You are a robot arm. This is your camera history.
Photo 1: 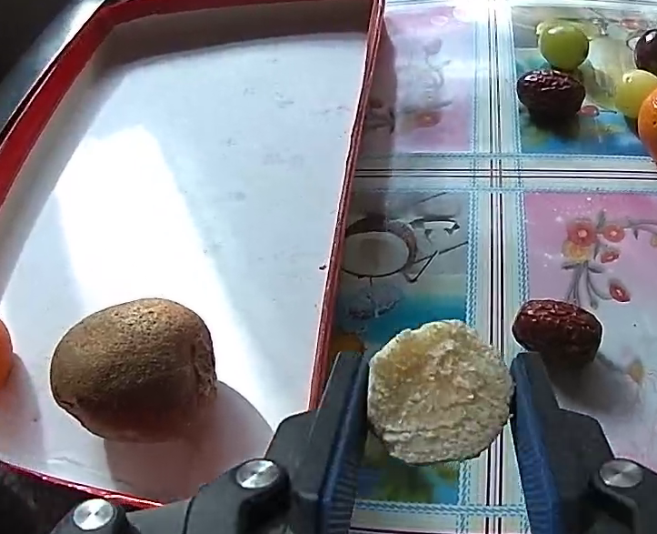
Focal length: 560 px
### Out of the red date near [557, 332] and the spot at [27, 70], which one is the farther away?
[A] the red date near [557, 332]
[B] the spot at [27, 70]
[B] the spot at [27, 70]

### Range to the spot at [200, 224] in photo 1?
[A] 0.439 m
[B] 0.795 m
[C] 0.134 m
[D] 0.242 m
[D] 0.242 m

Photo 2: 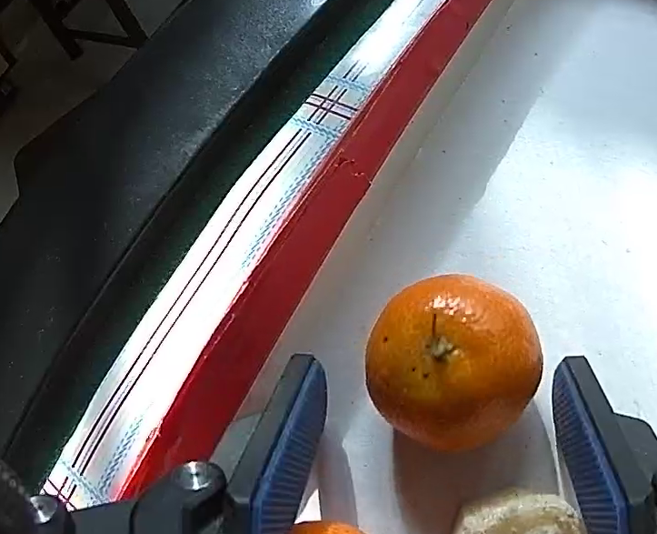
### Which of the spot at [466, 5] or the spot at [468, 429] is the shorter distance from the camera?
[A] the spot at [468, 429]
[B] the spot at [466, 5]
[A] the spot at [468, 429]

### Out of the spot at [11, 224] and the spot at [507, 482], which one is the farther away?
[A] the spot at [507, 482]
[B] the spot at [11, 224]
[B] the spot at [11, 224]

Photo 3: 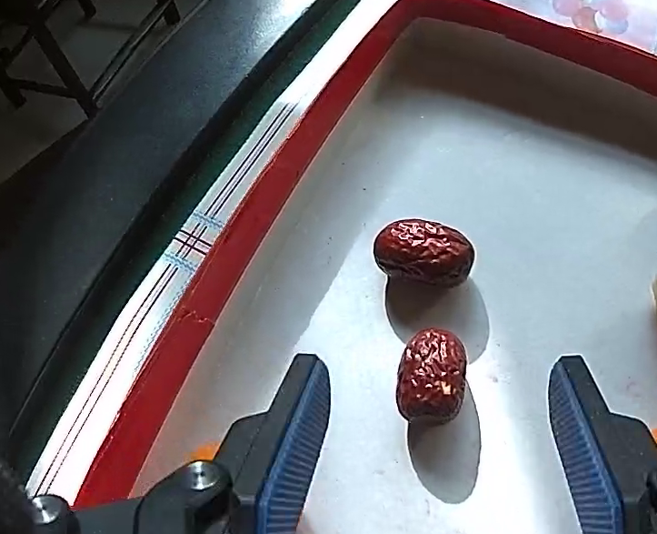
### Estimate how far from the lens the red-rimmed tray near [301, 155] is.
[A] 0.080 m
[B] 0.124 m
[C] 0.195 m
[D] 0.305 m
[C] 0.195 m

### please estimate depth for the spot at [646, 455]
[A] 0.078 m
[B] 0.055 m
[A] 0.078 m

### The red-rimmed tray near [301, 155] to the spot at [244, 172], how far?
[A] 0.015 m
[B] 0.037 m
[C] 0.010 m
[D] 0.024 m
[B] 0.037 m

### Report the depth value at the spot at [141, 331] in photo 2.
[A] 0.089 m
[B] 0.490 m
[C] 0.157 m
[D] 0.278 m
[C] 0.157 m

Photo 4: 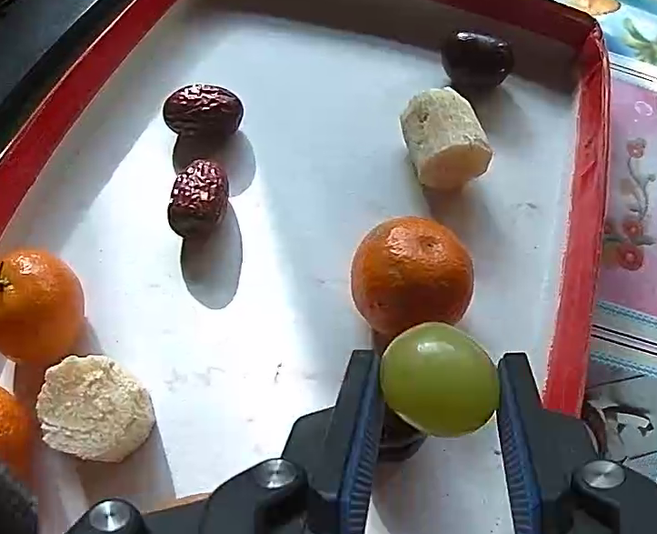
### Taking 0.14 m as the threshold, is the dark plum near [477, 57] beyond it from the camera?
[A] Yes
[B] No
[A] Yes

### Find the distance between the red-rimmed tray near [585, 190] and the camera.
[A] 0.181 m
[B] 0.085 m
[A] 0.181 m

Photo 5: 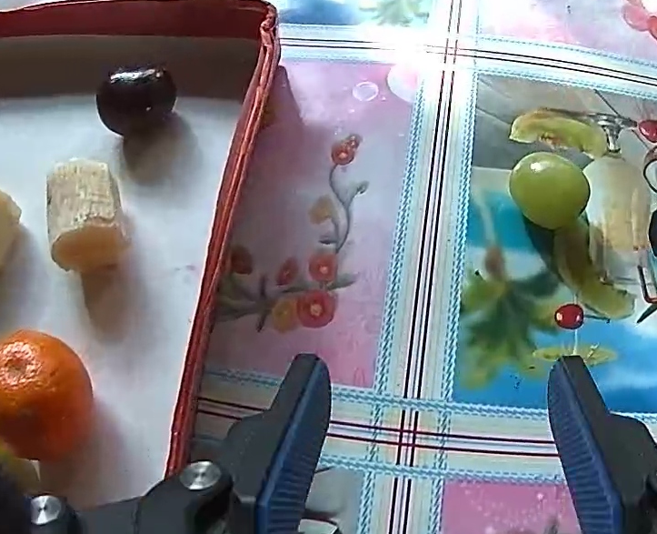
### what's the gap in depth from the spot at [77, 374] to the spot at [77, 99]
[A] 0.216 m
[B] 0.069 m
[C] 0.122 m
[B] 0.069 m

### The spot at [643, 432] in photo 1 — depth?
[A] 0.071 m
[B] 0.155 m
[B] 0.155 m

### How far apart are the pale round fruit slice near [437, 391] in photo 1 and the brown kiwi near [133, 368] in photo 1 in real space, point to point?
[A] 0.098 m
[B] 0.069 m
[A] 0.098 m

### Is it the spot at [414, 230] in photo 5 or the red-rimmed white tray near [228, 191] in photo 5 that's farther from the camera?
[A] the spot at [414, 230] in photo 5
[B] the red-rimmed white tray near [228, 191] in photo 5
[A] the spot at [414, 230] in photo 5

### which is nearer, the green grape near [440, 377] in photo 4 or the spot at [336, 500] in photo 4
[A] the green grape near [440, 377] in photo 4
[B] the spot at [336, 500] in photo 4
[B] the spot at [336, 500] in photo 4

